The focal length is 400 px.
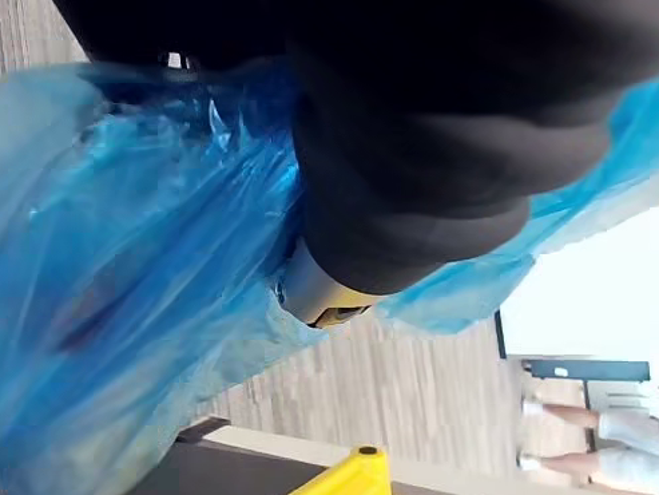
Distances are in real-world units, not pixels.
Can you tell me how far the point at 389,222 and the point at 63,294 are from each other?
94mm

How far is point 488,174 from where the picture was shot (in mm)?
73

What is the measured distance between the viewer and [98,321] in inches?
4.57

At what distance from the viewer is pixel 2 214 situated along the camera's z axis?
12.0cm

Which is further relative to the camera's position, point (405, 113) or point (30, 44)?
point (30, 44)

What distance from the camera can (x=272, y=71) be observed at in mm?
96

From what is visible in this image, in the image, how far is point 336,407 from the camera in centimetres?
98.1

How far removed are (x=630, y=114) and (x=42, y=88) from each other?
0.17 m

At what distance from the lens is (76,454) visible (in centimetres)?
13.3

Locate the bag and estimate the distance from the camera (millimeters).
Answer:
[80,301], 112 millimeters

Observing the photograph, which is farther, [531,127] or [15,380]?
[15,380]

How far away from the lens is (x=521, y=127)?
0.219ft

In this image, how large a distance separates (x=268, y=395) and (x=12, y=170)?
0.81 metres

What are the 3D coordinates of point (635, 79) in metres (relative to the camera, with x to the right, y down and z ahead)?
(0.043, -0.023, 0.057)

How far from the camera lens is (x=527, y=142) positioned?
2.71 inches

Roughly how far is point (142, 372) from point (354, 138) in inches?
4.03

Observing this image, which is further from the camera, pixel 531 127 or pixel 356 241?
pixel 356 241

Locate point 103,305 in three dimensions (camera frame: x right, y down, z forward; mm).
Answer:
(-65, 17, 114)
